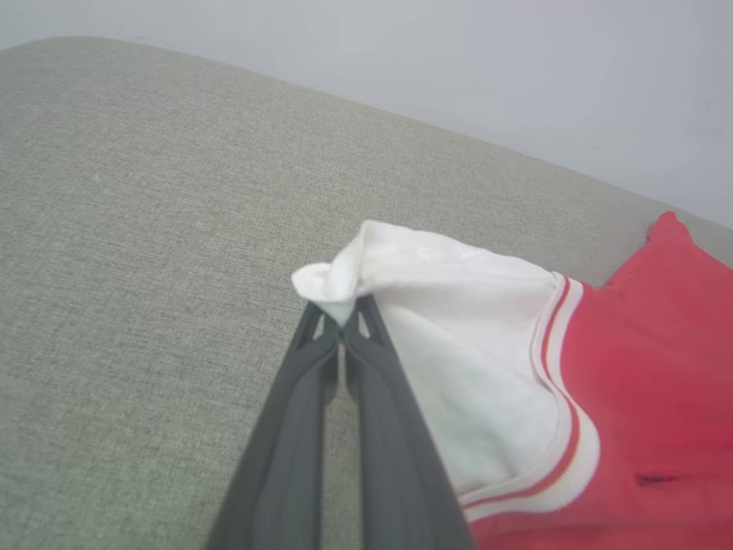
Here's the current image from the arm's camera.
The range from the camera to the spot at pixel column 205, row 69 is 36.0 cm.
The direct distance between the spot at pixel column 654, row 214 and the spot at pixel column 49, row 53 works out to 61.9 cm.
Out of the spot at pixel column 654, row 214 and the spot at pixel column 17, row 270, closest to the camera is the spot at pixel column 17, row 270.
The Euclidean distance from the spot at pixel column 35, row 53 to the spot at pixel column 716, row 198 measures 101.4 cm.
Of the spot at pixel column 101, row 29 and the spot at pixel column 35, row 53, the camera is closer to the spot at pixel column 35, row 53.
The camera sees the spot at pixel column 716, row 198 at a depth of 66.9 cm.
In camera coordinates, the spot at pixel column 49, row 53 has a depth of 31.0 cm.
